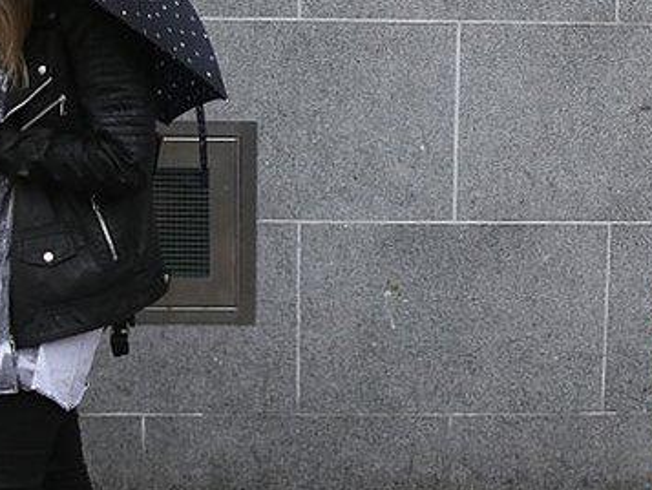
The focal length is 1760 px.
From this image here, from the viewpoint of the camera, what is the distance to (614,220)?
5.40 metres

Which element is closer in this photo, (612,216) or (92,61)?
(92,61)

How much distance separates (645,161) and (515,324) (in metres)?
0.64

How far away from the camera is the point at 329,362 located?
5435mm

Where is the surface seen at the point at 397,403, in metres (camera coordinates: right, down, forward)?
(0.22, 0.49, 5.46)

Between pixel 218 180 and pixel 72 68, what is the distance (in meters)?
1.46

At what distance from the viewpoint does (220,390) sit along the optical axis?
17.8 ft

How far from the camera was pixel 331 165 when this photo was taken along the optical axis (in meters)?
5.35

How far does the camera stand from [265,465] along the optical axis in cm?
547

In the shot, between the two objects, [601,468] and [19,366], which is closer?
[19,366]

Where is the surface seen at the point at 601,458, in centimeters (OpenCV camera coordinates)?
(87, 67, 550)

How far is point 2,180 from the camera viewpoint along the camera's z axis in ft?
13.0

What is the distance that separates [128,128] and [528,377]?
2.02 metres

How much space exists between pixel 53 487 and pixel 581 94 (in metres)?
2.06

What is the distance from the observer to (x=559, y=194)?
5.39 meters

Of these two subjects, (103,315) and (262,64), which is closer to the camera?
(103,315)

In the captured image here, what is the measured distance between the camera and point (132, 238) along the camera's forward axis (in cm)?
401

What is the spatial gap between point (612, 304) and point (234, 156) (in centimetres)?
125

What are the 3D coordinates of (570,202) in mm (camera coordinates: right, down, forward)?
(752, -132, 5392)

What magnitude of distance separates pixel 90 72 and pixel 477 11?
5.73 ft

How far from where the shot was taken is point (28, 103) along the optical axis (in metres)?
3.91
